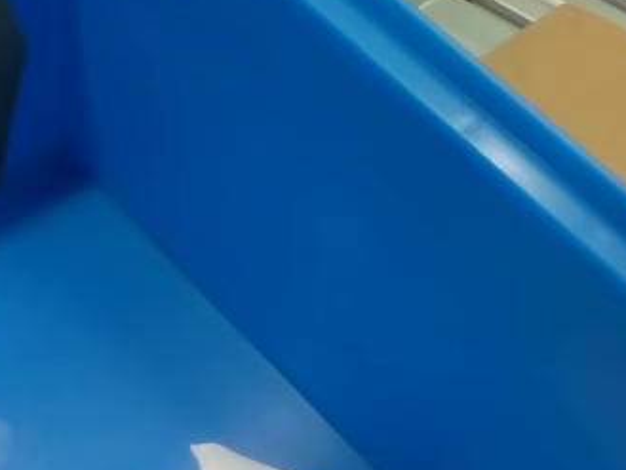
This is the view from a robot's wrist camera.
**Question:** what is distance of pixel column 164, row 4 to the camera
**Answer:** around 26.2 cm

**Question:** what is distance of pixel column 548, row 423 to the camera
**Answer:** around 22.8 cm

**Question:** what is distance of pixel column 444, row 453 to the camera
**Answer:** around 26.8 cm

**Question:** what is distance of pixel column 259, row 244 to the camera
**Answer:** around 28.8 cm

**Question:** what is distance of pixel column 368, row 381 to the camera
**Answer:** around 28.0 cm

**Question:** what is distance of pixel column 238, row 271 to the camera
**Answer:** around 30.6 cm

